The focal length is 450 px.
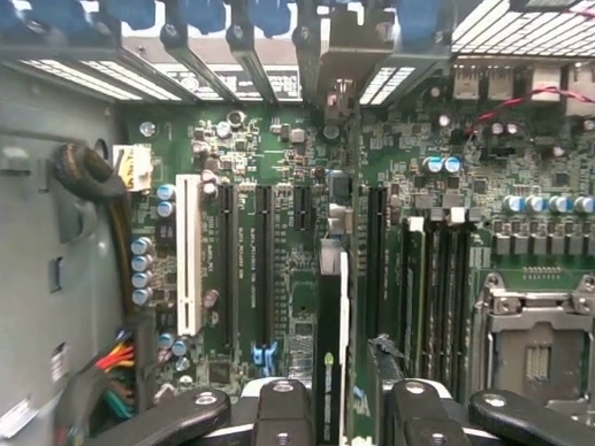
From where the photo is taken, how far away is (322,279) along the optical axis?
17.9 cm

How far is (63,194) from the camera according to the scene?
0.20 m

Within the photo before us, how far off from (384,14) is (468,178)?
141mm

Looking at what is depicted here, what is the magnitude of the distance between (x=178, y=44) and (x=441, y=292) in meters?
0.19

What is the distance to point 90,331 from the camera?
22.9 centimetres

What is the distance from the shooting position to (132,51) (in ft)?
0.47

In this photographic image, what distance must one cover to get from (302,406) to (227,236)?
6.25 inches

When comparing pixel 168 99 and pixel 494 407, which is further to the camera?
pixel 168 99

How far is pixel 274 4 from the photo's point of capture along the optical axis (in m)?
0.12

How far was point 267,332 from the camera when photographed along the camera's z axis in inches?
10.07

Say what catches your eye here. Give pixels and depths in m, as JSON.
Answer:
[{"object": "green motherboard", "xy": [287, 229], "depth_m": 0.253}, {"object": "processor socket", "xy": [541, 348], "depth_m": 0.253}, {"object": "gpu", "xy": [330, 322], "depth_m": 0.179}]

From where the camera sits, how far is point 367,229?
0.816ft

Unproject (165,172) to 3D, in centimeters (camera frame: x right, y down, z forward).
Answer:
(-7.2, -2.8, 25.2)

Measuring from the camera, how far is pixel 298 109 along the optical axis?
0.25m

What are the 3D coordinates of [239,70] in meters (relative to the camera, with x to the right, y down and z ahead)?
(-0.022, -0.059, 0.176)

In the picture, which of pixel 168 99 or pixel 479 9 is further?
pixel 168 99

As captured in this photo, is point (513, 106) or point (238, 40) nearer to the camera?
point (238, 40)

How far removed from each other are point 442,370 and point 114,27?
0.23 meters
